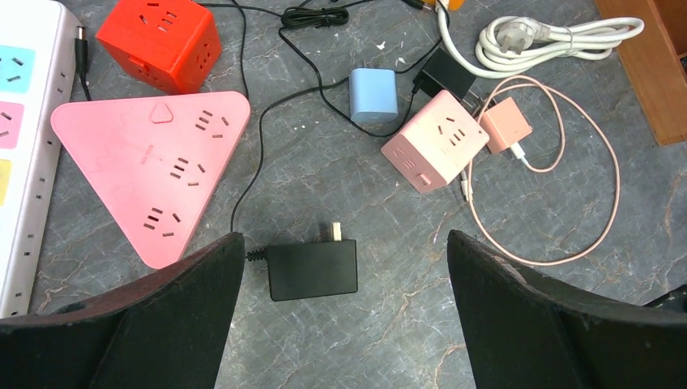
Prompt: Quick one: depth of the point at (107, 334)? Use inches. Just the number.
Response: 2.5

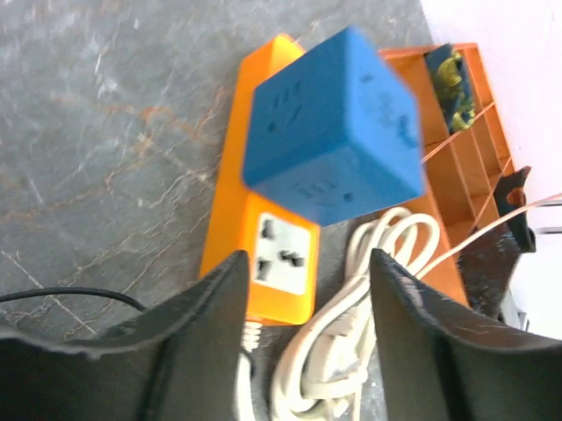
Prompt: Quick one: depth of the point at (147, 253)? Use inches. Just the number.
Response: 6.7

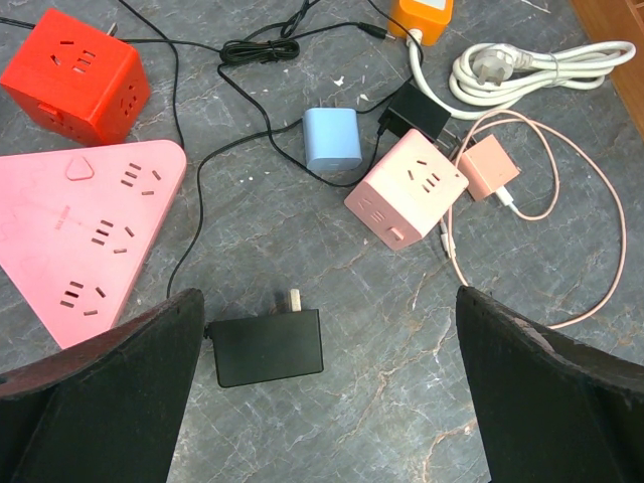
Prompt: Quick one: depth of the point at (207, 188)? Use inches. Just the number.
Response: 13.1

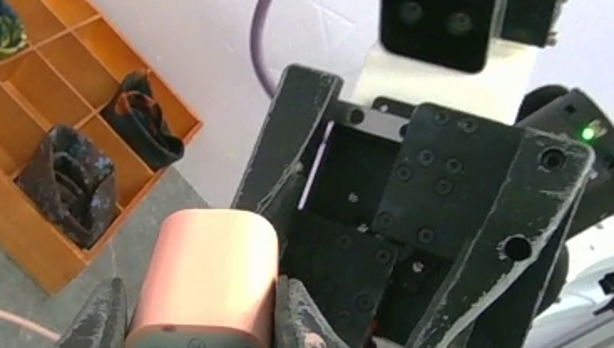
Prompt: Quick one: depth of the point at (392, 278)? Use inches. Just the number.
Response: 10.3

